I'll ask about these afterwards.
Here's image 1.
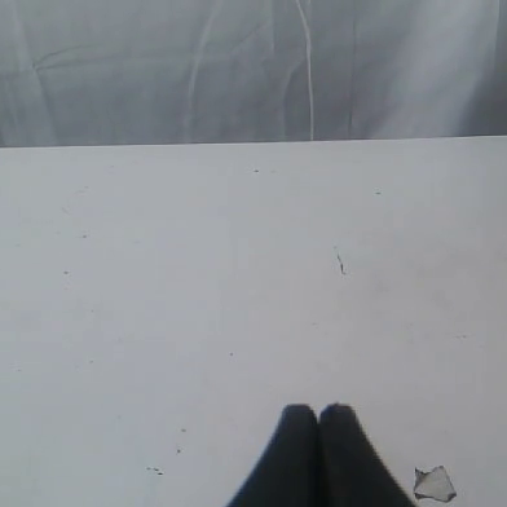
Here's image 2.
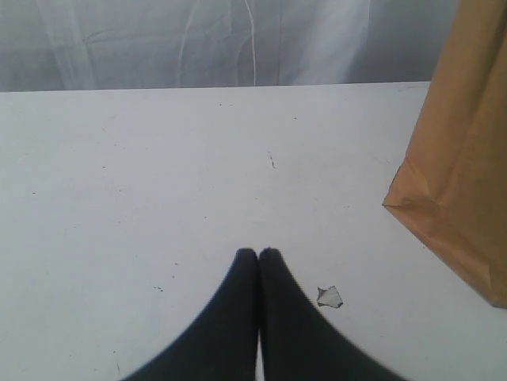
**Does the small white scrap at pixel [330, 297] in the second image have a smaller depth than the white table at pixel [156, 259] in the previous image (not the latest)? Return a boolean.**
True

